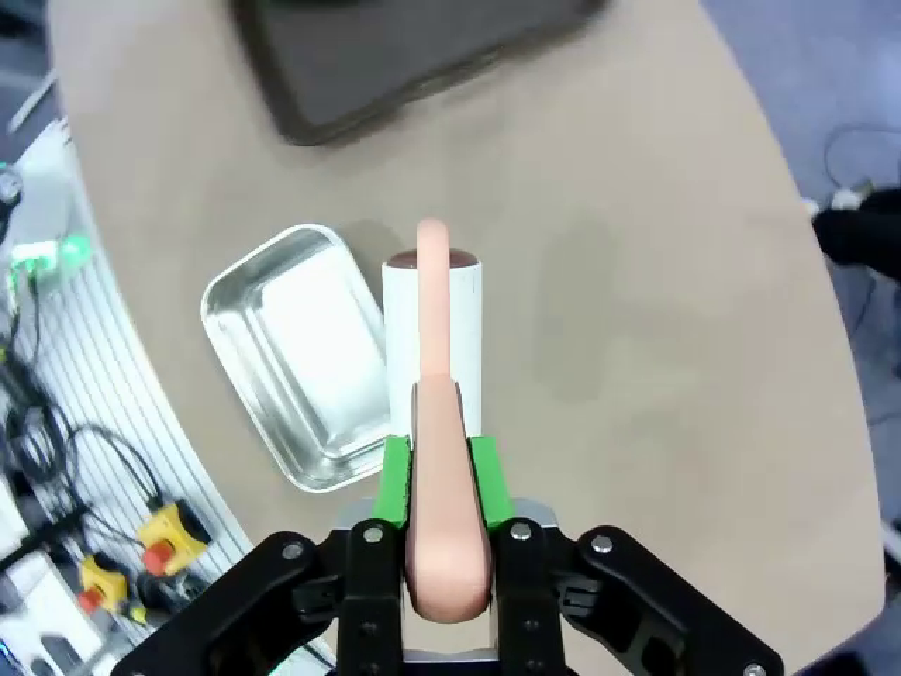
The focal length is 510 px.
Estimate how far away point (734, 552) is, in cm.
40.4
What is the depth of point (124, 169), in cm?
40.5
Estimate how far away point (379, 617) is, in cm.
8.3
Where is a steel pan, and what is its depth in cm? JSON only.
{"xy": [303, 352], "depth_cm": 41.4}
